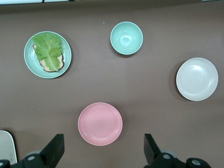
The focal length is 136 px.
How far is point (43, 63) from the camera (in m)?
0.578
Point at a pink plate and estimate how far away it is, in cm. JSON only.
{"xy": [100, 123], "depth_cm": 62.5}
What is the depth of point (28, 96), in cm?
60.7
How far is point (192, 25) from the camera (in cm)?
61.3
